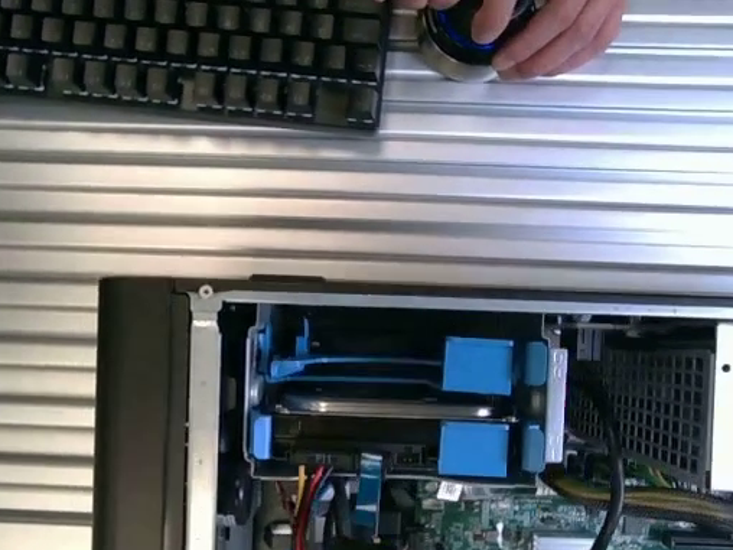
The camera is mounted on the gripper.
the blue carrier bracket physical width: 0.03 meters
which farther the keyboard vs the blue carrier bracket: the keyboard
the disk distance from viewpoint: 0.23 meters
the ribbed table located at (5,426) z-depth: 0.38 meters
